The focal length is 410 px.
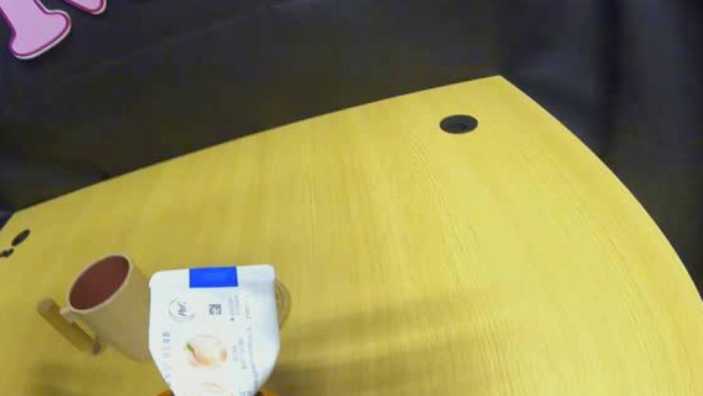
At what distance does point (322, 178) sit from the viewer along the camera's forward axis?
0.530 m

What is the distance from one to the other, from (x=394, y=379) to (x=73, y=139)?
2.218 ft

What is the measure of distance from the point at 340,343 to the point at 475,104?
1.522 ft

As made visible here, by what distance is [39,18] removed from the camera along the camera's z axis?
15.63 inches

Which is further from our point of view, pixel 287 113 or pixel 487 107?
pixel 287 113

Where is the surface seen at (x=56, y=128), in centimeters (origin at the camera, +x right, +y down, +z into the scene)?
(-50.7, -15.5, 55.5)

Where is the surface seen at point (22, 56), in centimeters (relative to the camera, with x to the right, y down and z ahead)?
(-48.3, -27.5, 43.0)

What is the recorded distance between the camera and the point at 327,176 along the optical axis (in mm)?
530

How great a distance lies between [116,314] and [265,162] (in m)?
0.366

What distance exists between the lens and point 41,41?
0.428 metres

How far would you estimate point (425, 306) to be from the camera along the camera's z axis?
332 millimetres

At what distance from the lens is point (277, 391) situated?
28.4 cm

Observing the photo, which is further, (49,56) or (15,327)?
(49,56)

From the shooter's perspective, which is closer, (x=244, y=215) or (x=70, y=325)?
(x=70, y=325)

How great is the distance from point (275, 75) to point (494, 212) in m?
0.403

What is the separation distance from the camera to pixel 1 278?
0.493 meters

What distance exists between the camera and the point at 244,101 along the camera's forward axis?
0.622 meters

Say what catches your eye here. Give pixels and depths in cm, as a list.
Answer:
- cup (112, 303): 28.3 cm
- toothpaste (211, 338): 12.0 cm
